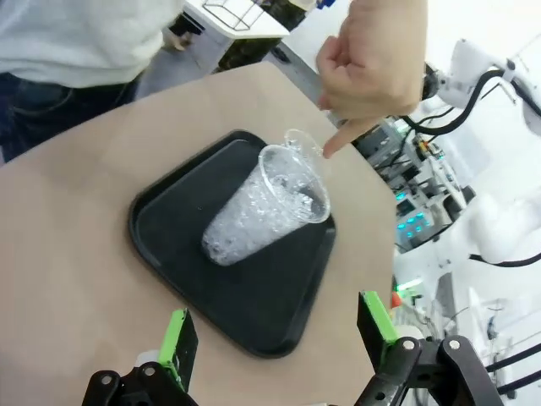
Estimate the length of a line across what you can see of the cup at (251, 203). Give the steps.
Real span ~ 13.2 cm
Endpoints: (211, 223), (317, 173)
Span in pixels = sqrt((317 - 211)**2 + (223 - 173)**2) = 117 px
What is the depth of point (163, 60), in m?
1.944
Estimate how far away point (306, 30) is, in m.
3.576
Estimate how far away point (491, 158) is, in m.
1.951
